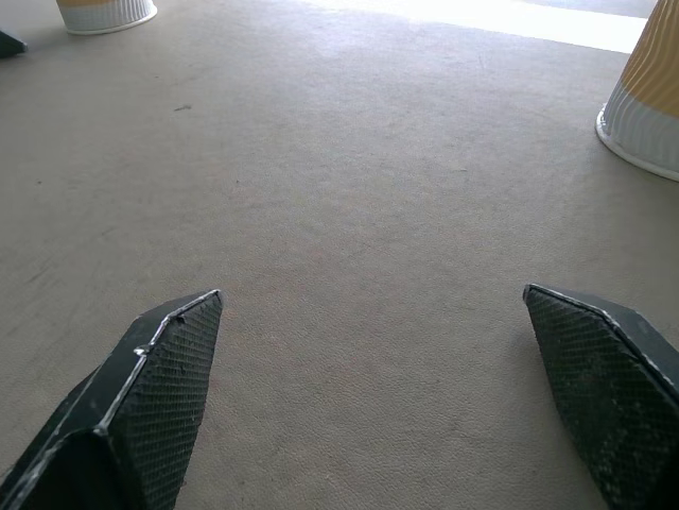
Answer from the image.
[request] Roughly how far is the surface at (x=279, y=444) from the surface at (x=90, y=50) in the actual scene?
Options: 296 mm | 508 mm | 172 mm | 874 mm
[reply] 296 mm
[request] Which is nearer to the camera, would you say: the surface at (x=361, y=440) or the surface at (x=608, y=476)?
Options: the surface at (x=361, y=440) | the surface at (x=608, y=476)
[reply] the surface at (x=608, y=476)
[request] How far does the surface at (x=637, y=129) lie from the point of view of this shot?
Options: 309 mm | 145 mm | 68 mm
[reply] 145 mm
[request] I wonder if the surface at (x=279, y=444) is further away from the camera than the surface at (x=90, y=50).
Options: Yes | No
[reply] No
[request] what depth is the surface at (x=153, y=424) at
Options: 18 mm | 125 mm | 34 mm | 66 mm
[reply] 66 mm
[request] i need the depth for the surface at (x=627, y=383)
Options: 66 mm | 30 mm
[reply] 66 mm
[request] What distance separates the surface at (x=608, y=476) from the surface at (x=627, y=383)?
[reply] 16 mm.
